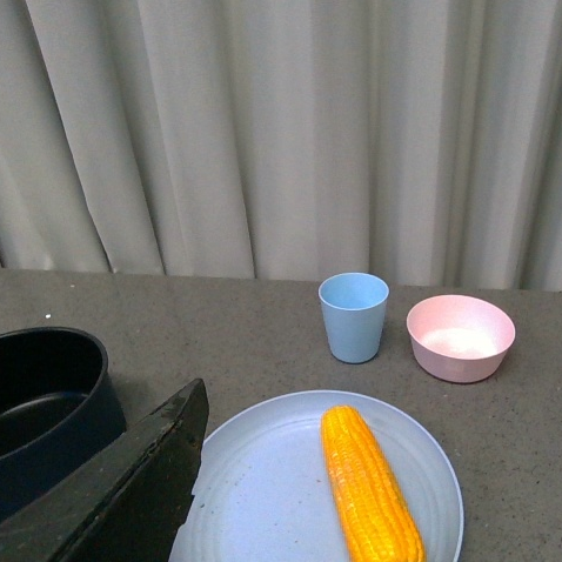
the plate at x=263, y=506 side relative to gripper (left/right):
left
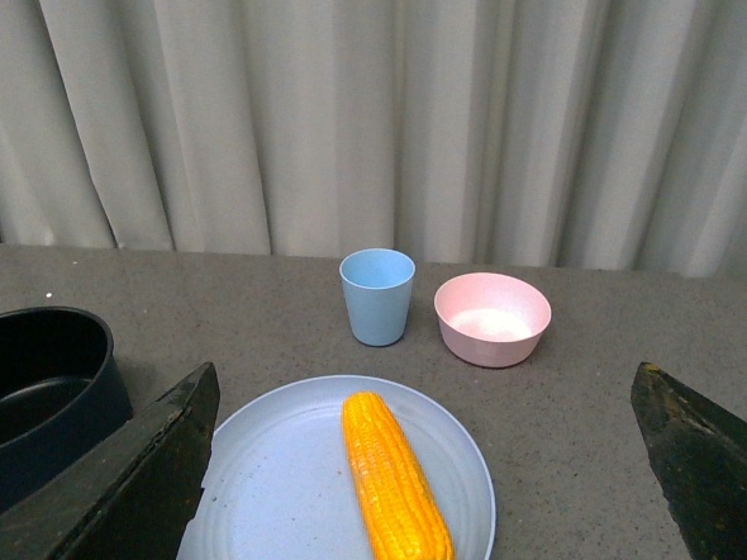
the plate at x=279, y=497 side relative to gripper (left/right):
left
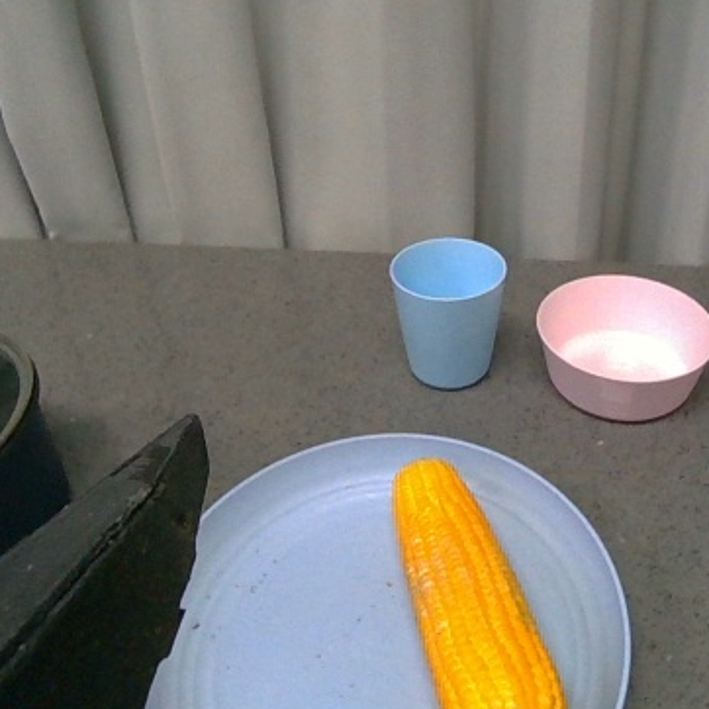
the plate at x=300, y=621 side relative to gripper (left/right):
left
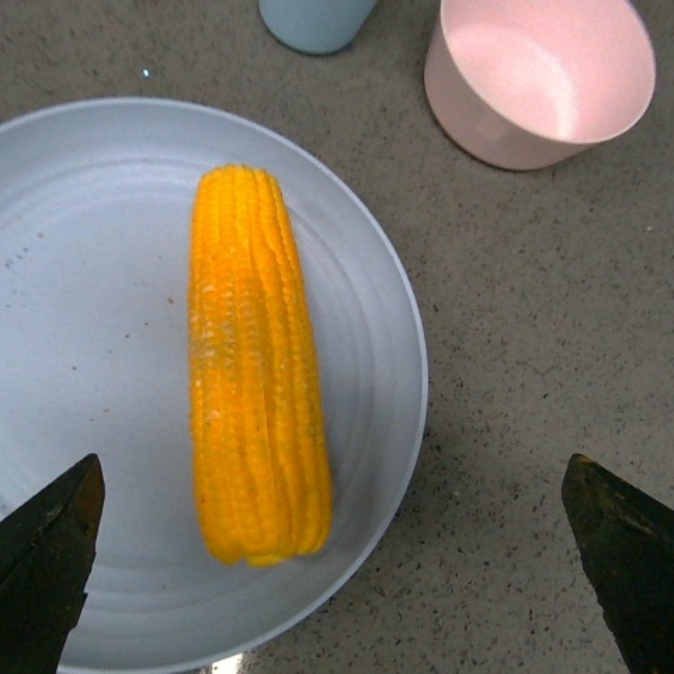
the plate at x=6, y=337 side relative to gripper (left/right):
left
